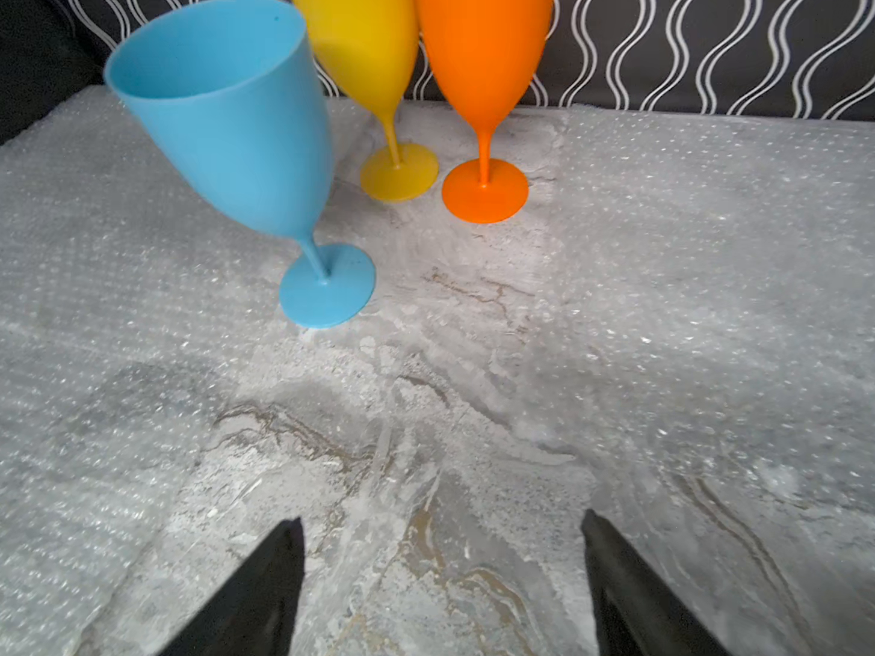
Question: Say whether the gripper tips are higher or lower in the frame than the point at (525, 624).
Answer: Higher

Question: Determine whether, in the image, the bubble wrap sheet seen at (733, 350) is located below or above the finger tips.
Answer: Above

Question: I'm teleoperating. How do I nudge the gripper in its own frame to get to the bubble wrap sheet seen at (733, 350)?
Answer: 0.179 metres right, then 0.047 metres down, then 0.164 metres forward

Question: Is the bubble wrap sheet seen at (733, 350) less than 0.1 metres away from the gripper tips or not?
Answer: No

